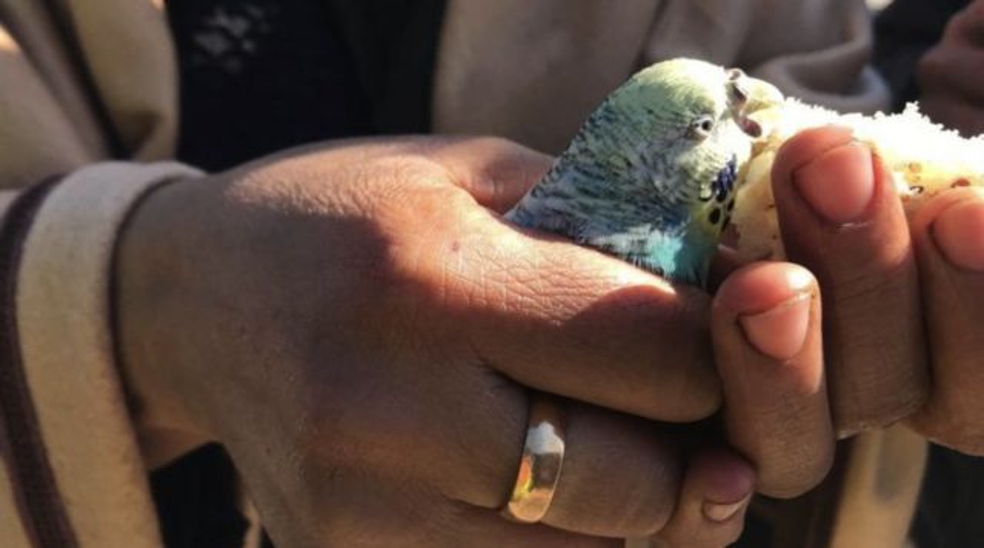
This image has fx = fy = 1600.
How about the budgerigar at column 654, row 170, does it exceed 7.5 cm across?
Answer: no
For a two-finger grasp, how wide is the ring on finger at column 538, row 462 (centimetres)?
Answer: approximately 0.6 cm
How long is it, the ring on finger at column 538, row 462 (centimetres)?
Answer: approximately 2.0 cm
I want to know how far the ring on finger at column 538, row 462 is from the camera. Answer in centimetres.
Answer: approximately 25.1 cm
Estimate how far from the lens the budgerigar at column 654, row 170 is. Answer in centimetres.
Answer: approximately 26.1 cm
